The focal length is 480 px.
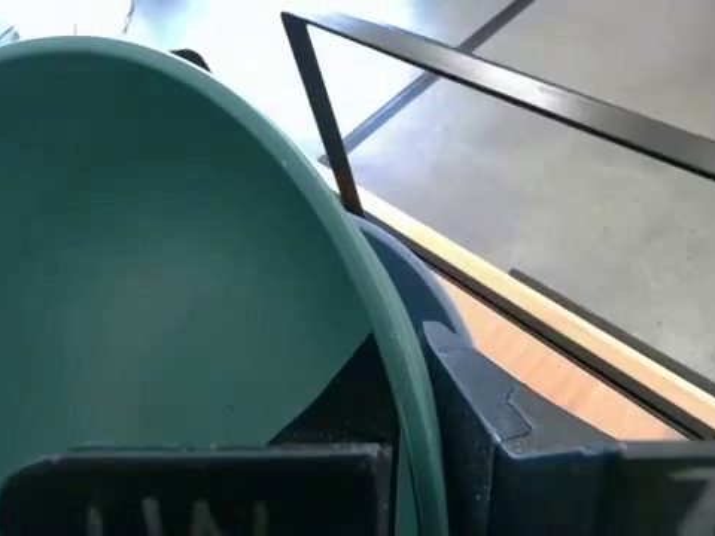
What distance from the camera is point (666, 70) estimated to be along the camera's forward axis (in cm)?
166.9

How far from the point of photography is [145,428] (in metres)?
0.14

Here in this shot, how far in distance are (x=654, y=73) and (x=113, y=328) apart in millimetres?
2035

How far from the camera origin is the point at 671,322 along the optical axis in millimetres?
1149

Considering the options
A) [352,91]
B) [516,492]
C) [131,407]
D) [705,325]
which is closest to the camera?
[516,492]

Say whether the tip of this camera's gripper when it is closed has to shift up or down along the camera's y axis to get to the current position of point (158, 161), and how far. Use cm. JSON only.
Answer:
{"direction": "up", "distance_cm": 4.4}

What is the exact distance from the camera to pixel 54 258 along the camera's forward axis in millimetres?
136

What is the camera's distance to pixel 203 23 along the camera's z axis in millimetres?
2710

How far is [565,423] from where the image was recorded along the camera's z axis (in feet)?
0.21

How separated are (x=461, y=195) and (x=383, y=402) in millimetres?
1520

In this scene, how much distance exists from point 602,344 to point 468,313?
6.8 centimetres

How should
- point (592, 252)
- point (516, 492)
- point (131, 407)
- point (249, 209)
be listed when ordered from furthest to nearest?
point (592, 252)
point (131, 407)
point (249, 209)
point (516, 492)

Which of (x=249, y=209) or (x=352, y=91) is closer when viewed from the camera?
(x=249, y=209)

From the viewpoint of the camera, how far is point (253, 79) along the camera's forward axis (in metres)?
2.25

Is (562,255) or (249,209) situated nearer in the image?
(249,209)

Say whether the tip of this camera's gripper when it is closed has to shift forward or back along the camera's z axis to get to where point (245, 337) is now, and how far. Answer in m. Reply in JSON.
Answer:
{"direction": "forward", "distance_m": 0.023}

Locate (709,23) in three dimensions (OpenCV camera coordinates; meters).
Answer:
(1.328, -0.923, 1.756)

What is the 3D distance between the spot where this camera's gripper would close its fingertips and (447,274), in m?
0.18

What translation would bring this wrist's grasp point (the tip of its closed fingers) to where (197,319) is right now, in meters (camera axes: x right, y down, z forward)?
(-0.058, -0.004, 0.027)

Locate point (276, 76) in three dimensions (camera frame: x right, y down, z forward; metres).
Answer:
(-0.370, -0.878, 2.226)

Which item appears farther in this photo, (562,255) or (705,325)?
(562,255)

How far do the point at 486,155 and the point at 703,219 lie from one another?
0.66 m

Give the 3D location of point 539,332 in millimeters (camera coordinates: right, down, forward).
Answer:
(93, 33, 243)

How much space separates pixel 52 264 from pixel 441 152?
163.2 cm

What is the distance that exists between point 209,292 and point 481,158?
1.59m

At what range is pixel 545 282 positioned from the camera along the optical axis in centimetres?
128.8

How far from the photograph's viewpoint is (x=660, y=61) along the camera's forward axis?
1.71m
